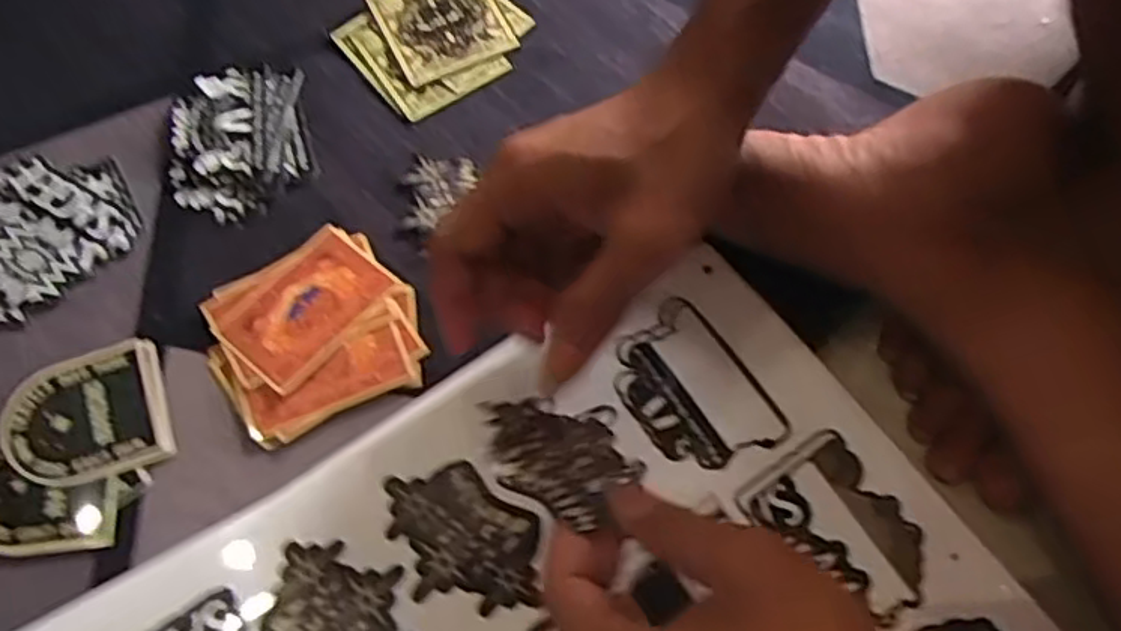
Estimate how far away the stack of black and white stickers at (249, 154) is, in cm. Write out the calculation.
Edges: (238, 67), (238, 223)
Real size ≈ 8.5 cm
Apparent size = 223 - 67 = 156 px
Focal length ≈ 840 px
Depth = focal length · real size / apparent size = 840 · 8.5 / 156 = 45.8 cm
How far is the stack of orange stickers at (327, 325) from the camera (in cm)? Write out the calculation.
Edges: (226, 394), (411, 287)
Real size ≈ 10.6 cm
Apparent size = √((411 - 226)² + (394 - 287)²) = 214 px
Depth = focal length · real size / apparent size = 840 · 10.6 / 214 = 41.6 cm
